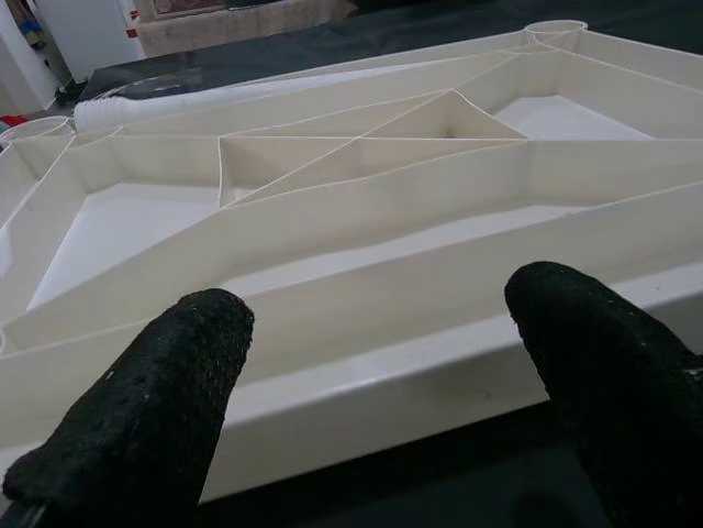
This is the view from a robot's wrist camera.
In this photo, of the spot at pixel (514, 197) and the spot at pixel (201, 326), the more distant one is the spot at pixel (514, 197).
Seen from the camera, the spot at pixel (166, 186) lies further off than the spot at pixel (347, 306) by about 15.6 cm.
The distance from the camera to the spot at pixel (235, 274) is 19.3 cm.
Of the two, the spot at pixel (458, 417) and the spot at pixel (250, 277), the one nearest the camera is the spot at pixel (458, 417).
The real-world distance between the spot at pixel (347, 306) and the spot at pixel (235, 274) is approximately 7.3 cm.
The segment joining the spot at pixel (166, 186) and the spot at pixel (458, 417) has a length of 24.0 cm.
